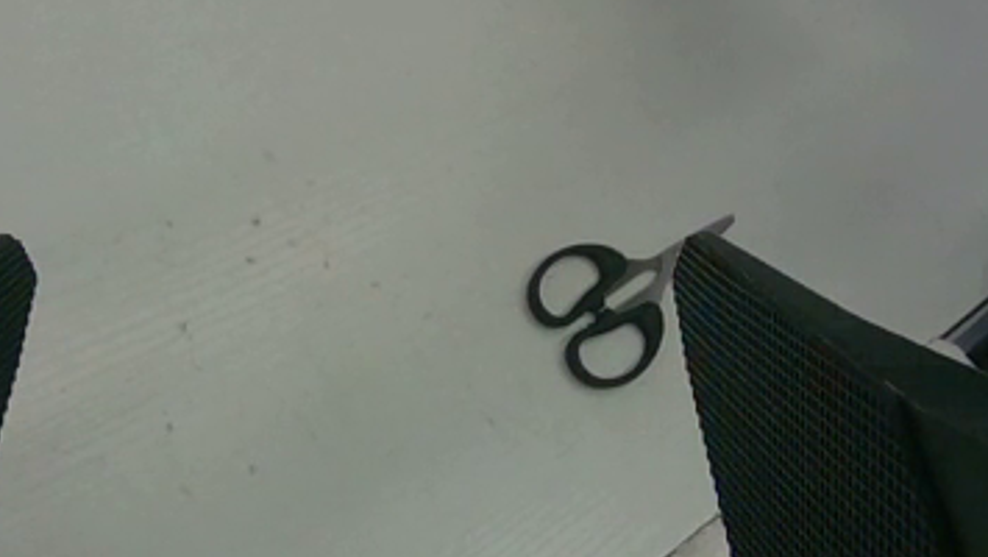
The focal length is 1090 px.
Input: What's the horizontal offset of the scissors @ <638, 310> from the tool tip in this view? (in millimeters) A rough figure will do.
Output: right: 109
Input: Tell me whether the jaws would still fall short of the scissors @ <638, 310> once pushed 90 millimeters along their axis. Yes or no?
Output: yes
